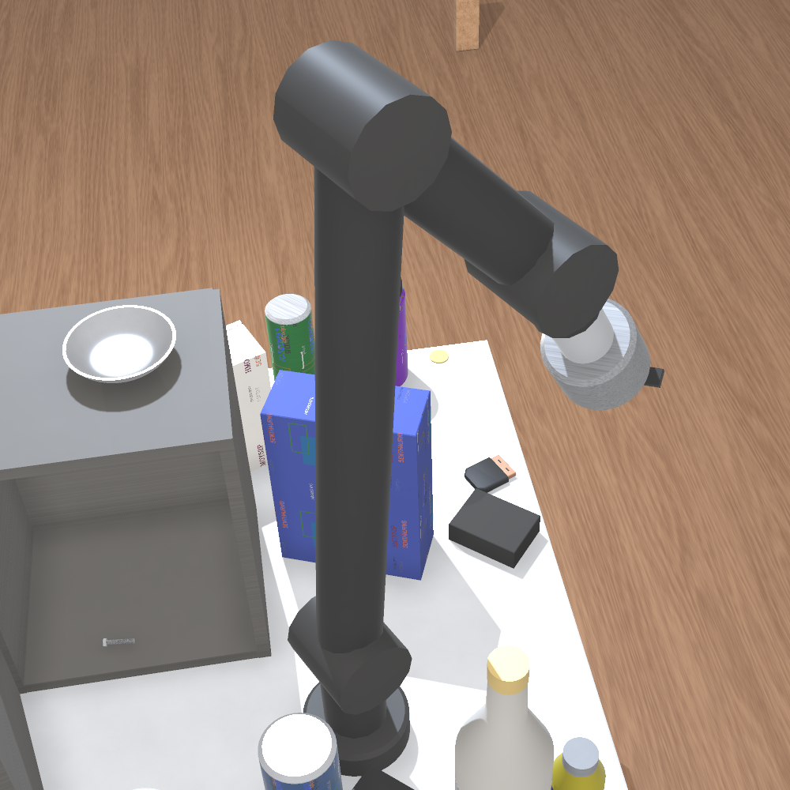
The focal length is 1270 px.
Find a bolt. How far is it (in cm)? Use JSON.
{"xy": [117, 641], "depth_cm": 126.2}
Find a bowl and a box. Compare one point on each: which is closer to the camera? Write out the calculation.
Bowl: pixel (119, 344), depth ≈ 113.3 cm
Box: pixel (494, 528), depth ≈ 133.8 cm
Comparison: 113.3 < 133.8
Answer: bowl
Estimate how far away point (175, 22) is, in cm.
368.2
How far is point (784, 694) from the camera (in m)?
2.01
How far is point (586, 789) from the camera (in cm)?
106.0
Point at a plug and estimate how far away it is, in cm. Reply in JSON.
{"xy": [489, 474], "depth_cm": 141.7}
